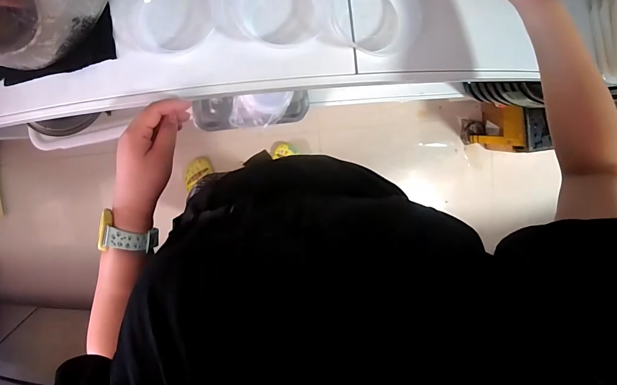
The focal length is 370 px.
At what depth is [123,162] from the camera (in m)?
0.357

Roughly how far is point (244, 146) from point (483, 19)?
106.0cm

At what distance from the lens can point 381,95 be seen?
3.027 feet

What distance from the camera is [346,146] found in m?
1.444

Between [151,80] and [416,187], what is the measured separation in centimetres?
129.0

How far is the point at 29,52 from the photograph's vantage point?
303mm

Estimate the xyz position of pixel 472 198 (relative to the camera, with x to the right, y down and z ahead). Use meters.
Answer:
(0.739, 0.041, 1.557)

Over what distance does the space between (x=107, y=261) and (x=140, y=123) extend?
0.521ft

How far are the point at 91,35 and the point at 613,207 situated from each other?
0.600 m

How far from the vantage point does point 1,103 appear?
38.2cm

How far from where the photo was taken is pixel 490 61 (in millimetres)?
470

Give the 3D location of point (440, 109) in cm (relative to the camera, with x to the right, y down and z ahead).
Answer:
(56.2, -34.4, 147.2)

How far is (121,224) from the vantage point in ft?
1.180

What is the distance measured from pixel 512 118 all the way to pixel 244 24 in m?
1.049

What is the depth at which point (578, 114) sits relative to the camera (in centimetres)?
30.0

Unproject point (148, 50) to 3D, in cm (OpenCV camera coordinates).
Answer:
(-19.7, -17.0, 39.8)

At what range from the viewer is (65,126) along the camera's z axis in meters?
0.680
